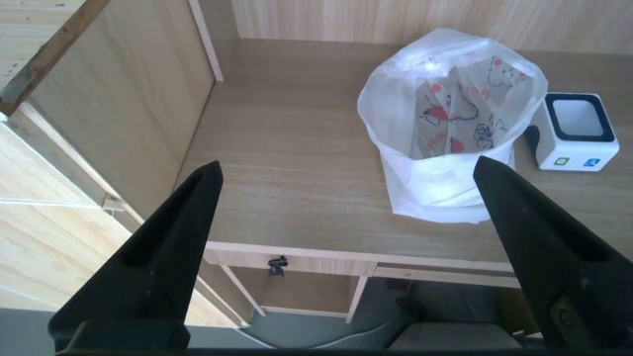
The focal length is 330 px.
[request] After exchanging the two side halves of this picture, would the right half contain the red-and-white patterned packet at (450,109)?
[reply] No
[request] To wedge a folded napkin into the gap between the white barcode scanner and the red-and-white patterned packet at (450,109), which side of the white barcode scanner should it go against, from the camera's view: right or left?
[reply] Left
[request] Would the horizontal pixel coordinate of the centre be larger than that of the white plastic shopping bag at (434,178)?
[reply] No
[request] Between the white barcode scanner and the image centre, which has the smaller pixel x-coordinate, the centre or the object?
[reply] The centre
